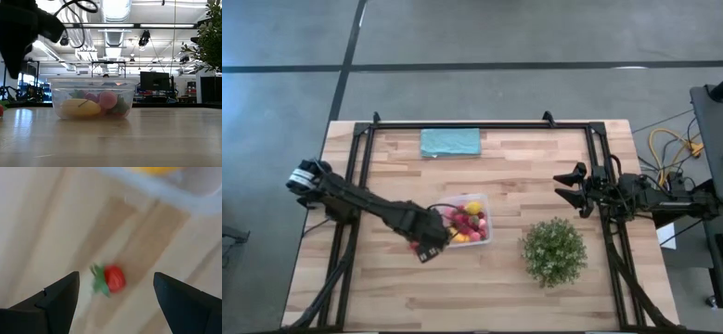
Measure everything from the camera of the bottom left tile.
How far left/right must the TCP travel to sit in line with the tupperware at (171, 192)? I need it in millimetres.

Right by 63 millimetres.

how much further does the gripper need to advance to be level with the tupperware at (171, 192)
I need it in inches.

3.0 inches.

